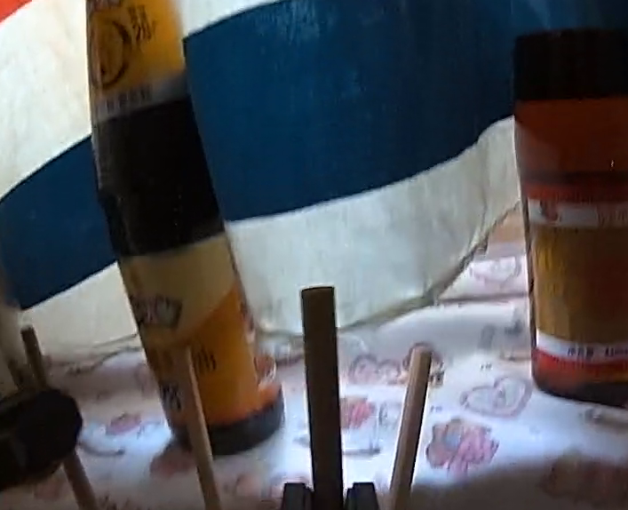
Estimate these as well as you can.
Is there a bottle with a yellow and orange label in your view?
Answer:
Yes, a bottle with a yellow and orange label is in view.
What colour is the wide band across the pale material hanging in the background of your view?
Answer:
The wide band is blue.
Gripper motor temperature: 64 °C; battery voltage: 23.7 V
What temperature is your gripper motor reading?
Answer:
My gripper motor is reading 64 °C.
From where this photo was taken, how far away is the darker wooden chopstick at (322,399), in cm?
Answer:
10.9 centimetres.
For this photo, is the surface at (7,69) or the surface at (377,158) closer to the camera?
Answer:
The surface at (377,158).
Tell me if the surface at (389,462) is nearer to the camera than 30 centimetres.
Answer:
Yep.
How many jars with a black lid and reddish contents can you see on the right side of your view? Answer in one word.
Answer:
One
